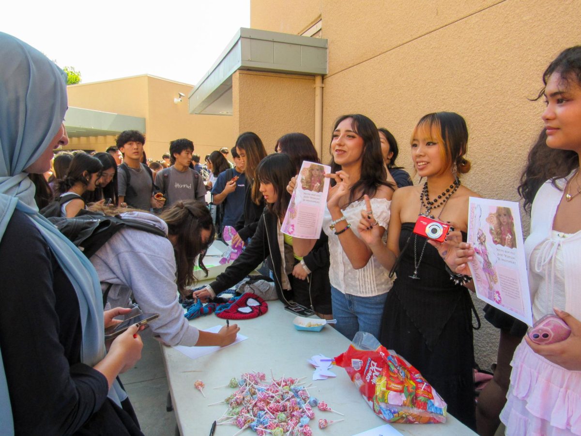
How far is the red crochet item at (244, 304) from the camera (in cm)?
218.0
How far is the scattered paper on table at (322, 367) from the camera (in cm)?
152.8
